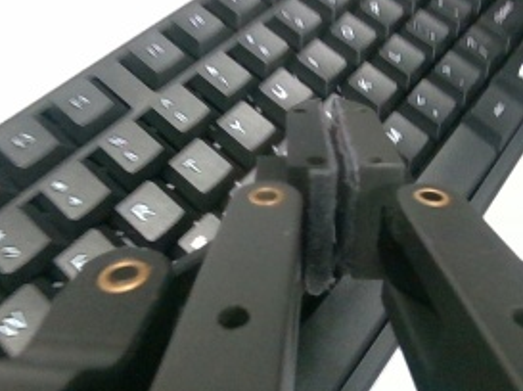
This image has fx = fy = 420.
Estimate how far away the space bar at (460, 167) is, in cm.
13.2
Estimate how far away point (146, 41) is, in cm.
13.7
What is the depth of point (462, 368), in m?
0.05
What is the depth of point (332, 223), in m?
0.08
